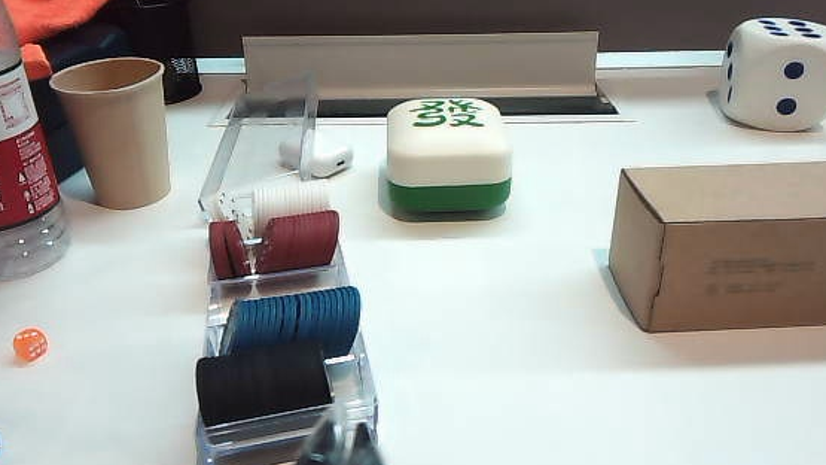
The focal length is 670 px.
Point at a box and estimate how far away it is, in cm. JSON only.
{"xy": [724, 245], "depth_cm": 34.0}
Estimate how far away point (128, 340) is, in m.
0.364
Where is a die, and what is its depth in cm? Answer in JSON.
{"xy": [783, 64], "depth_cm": 56.9}
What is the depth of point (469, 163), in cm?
44.5
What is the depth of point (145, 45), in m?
0.654
